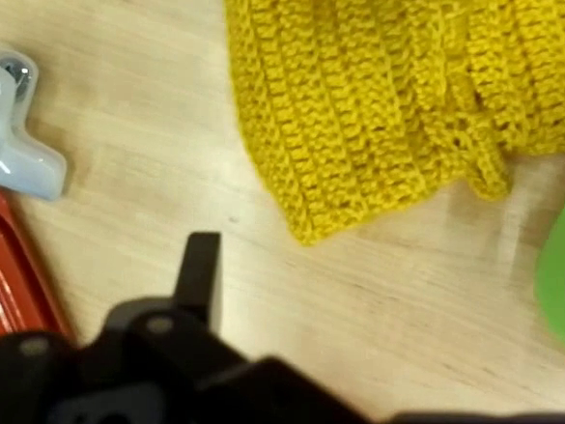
The estimated depth of pixel 155,259 from the camera is 15.3 in.
Pixel 388,292 lies at roughly 14.7 in from the camera.
Along the camera's viewing axis, pixel 179,354 is 4.3 in out.
